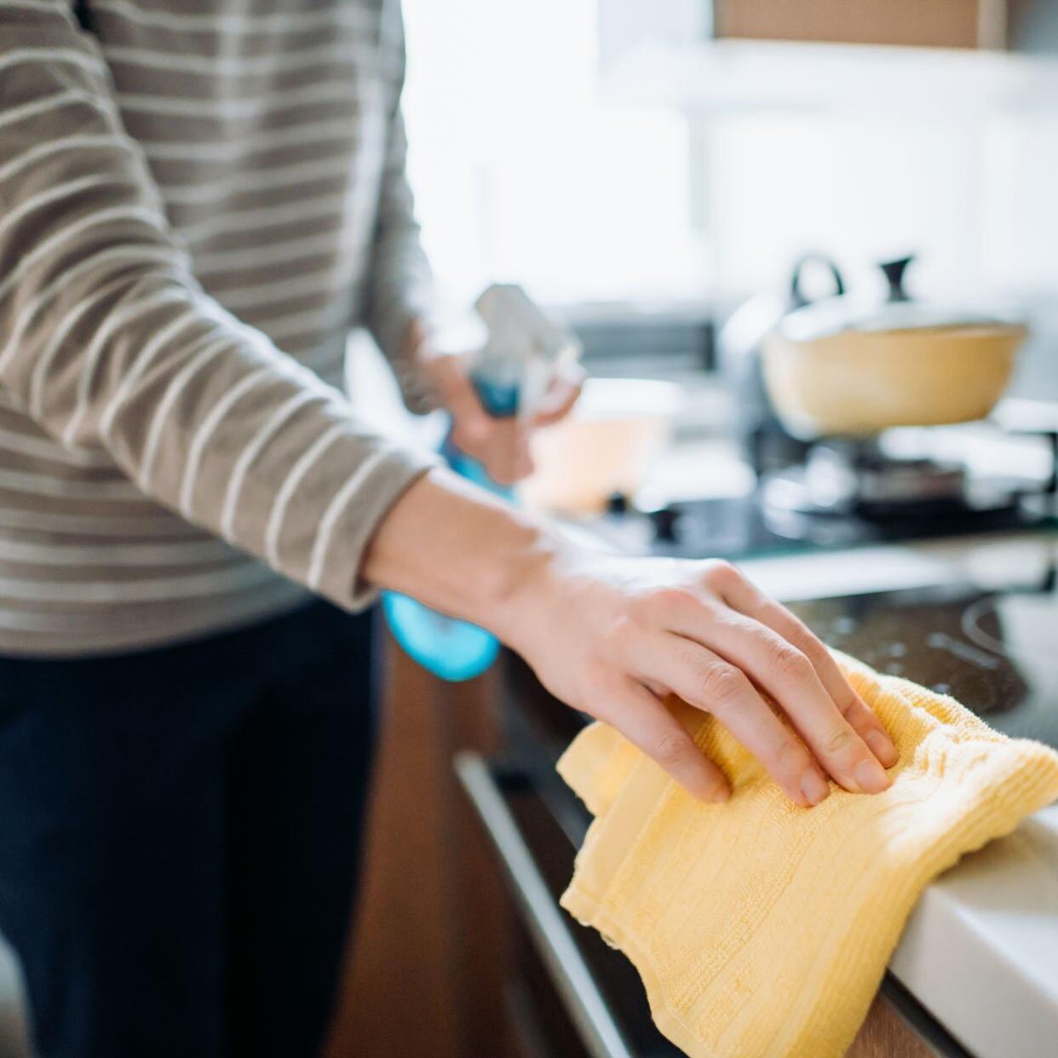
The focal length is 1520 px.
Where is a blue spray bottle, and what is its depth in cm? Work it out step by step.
Pixel: (503, 397)
Edge pixels: (433, 673), (528, 298)
Apparent span = sqrt((528 - 433)**2 + (673 - 298)**2) = 387 px
Physical span ~ 30.4 cm
Depth = focal length * physical span / apparent span = 1520 * 30.4 / 387 = 119.4 cm
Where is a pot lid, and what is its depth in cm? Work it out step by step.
Pixel: (884, 314)
Edge pixels: (783, 319), (1015, 320)
Apparent span = sqrt((1015 - 783)**2 + (320 - 319)**2) = 232 px
Physical span ~ 19.3 cm
Depth = focal length * physical span / apparent span = 1520 * 19.3 / 232 = 126.4 cm
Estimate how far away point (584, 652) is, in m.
0.785
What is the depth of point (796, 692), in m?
0.749
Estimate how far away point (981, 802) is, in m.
0.694
